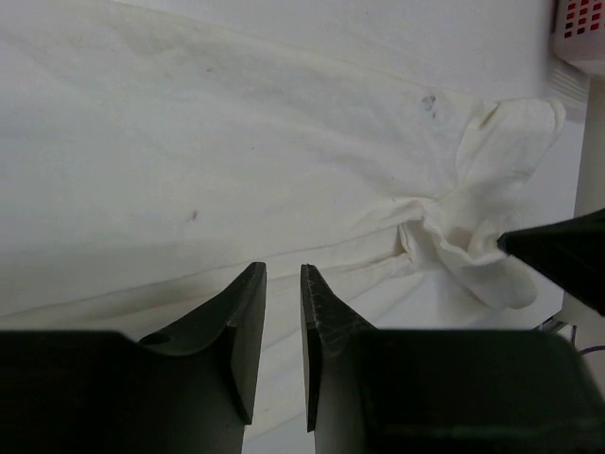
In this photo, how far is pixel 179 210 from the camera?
188mm

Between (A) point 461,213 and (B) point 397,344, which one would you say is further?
(A) point 461,213

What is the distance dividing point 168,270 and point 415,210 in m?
0.214

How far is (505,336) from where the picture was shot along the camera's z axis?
0.111 feet

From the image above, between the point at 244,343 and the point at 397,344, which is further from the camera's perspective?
the point at 244,343

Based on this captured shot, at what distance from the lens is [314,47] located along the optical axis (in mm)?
230

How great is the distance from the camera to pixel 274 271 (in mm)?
233

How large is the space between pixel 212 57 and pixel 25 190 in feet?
0.349

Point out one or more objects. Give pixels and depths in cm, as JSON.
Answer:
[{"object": "cloth", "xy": [190, 142], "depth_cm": 18.7}]

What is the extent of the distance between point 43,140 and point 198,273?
0.094 meters

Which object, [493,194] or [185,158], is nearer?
[185,158]

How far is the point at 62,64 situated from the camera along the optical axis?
149mm

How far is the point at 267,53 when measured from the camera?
208 millimetres

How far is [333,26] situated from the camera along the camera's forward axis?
23.7cm

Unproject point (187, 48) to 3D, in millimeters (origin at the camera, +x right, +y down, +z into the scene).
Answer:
(-53, -89, 180)

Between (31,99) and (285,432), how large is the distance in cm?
24.5

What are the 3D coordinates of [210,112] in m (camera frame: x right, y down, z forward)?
(-0.044, -0.061, 0.192)

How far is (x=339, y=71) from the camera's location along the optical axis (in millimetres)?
244
